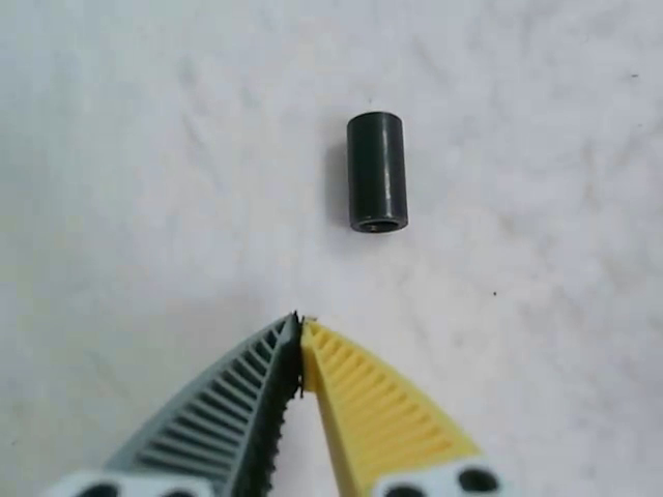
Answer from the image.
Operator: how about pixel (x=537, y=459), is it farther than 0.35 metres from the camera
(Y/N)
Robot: N
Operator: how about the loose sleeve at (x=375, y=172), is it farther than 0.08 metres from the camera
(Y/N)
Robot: Y
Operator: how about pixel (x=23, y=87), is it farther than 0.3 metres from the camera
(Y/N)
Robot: N
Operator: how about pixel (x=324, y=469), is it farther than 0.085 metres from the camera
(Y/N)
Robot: Y
